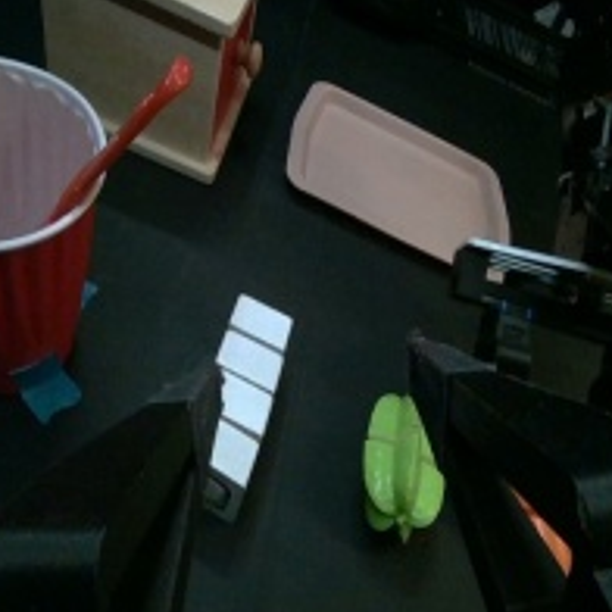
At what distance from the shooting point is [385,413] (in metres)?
0.316

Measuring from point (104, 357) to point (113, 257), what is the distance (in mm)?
69

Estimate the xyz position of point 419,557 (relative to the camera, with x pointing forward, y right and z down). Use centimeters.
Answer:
(31.4, 7.3, 12.1)

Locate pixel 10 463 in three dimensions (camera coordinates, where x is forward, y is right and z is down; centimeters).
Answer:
(27.3, -16.5, 6.6)

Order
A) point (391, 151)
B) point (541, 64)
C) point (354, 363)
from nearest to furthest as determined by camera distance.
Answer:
point (354, 363)
point (391, 151)
point (541, 64)

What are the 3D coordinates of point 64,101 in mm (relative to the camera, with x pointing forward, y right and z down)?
(268, -134, -85)

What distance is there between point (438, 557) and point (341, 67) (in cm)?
43.9

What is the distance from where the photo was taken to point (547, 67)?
0.726 m

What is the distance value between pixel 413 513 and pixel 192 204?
25.5 centimetres

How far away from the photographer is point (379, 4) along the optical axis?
25.48 inches

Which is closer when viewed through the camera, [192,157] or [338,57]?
[192,157]

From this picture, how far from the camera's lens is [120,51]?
1.251ft

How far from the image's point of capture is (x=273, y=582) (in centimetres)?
28.2

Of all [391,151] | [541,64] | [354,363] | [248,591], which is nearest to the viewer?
[248,591]

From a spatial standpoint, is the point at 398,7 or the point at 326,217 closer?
the point at 326,217

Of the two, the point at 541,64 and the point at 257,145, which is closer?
the point at 257,145

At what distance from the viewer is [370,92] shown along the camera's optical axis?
1.911ft

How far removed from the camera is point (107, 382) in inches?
12.35

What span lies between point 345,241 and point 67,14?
0.263m

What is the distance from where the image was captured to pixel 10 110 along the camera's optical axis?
0.270 meters

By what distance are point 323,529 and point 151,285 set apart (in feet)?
0.586

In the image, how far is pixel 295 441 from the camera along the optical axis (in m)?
0.331

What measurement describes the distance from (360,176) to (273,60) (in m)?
0.157
